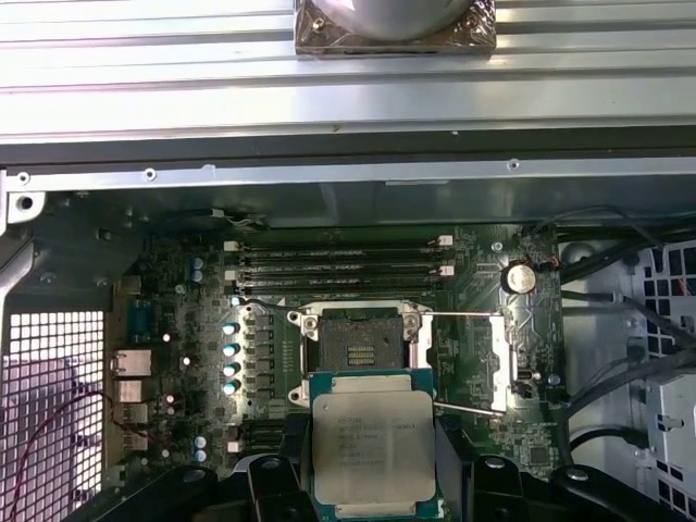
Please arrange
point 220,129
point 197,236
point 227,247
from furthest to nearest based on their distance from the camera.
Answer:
point 220,129, point 197,236, point 227,247

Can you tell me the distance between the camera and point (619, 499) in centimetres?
9.5

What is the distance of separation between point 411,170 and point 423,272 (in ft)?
0.493

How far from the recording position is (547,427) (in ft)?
0.971

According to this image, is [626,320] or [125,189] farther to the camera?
[626,320]

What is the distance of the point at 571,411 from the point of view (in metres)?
0.271

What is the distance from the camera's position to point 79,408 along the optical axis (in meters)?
0.245

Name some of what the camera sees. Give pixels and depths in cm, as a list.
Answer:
- cpu (374,447): 15.1 cm

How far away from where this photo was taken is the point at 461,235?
12.10 inches

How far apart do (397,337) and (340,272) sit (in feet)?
0.197

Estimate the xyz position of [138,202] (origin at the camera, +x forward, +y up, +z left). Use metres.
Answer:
(0.233, 0.034, 0.112)

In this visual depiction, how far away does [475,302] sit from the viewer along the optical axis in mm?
303

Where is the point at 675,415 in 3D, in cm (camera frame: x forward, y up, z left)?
(21.6, -7.6, -16.8)

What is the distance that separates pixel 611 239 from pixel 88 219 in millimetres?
343

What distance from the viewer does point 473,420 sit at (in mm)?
297

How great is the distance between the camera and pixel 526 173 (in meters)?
0.161

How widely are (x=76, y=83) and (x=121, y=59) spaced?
0.132 ft

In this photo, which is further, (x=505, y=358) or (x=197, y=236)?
(x=197, y=236)
